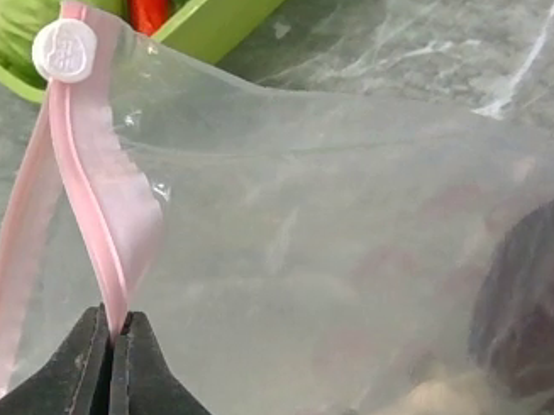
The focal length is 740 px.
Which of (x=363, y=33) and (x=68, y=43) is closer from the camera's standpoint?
(x=68, y=43)

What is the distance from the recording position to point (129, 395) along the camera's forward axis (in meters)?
0.095

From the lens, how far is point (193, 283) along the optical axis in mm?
415

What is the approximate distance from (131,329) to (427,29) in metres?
0.380

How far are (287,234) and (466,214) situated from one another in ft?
0.311

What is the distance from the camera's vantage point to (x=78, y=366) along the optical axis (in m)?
0.105

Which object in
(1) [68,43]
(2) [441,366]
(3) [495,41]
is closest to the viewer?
(1) [68,43]

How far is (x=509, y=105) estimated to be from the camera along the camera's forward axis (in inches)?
17.04

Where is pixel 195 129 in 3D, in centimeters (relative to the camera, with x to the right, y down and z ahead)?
(-5.3, -4.9, 46.4)

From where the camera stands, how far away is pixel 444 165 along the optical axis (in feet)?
1.392

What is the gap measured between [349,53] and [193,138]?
110 mm

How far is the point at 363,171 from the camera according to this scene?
43.3 cm

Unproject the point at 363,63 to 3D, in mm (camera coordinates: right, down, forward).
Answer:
(50, -88, 469)

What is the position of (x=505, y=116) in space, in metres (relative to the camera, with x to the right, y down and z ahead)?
(0.122, -0.049, 0.431)

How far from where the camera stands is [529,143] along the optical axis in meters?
0.420

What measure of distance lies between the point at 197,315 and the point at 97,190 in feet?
0.850

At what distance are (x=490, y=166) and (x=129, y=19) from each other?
0.260m

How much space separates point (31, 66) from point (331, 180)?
8.45 inches

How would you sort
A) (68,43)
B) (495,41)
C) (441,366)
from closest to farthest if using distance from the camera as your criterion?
1. (68,43)
2. (441,366)
3. (495,41)

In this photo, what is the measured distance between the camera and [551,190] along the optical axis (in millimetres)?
404

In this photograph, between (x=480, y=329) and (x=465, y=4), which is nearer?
(x=480, y=329)

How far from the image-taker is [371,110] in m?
0.453

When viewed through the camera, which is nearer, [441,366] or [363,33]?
[441,366]
